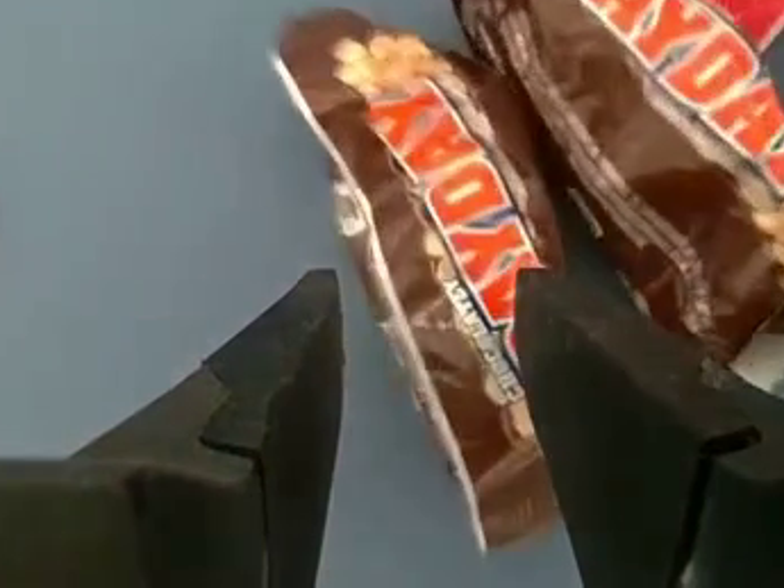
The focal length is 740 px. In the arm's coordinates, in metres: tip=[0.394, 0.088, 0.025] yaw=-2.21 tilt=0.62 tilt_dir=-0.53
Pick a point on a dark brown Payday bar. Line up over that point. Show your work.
Dark brown Payday bar: at (432, 225)
Going straight down, the gripper lands at: (426, 320)
Error right in the picture ≈ 0.002 m
Error up in the picture ≈ 0.015 m
Picture right, in the arm's axes = (cos(yaw), sin(yaw)) = (cos(-2.21), sin(-2.21)) = (-0.597, -0.803)
Picture up, in the arm's axes = (-sin(yaw), cos(yaw)) = (0.803, -0.597)
Move = error right · picture right + error up · picture up = 0.002 · (-0.597, -0.803) + 0.015 · (0.803, -0.597) = (0.011, -0.011) m
Goal = tip + move = (0.394, 0.088) + (0.011, -0.011) = (0.405, 0.077) m
Distance to move = √(0.011² + (-0.011)²) = 0.016 m
Lined up before moving (within 0.02 m)? 0.016 < 0.02, so yes
